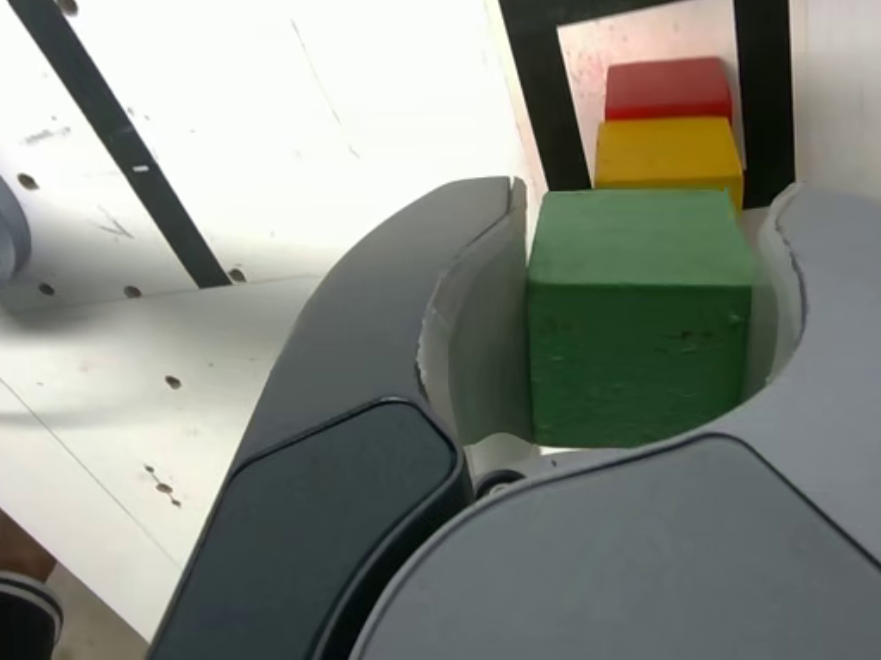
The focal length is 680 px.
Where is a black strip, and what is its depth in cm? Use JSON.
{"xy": [31, 0], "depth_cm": 26.1}
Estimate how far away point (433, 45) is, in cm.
25.2
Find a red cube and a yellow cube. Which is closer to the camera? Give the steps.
Red cube: at (662, 87), depth ≈ 22.6 cm
Yellow cube: at (681, 152), depth ≈ 19.5 cm
Compare the depths: 19.5 < 22.6
Closer: yellow cube
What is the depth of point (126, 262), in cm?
33.6
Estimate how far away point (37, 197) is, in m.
0.32
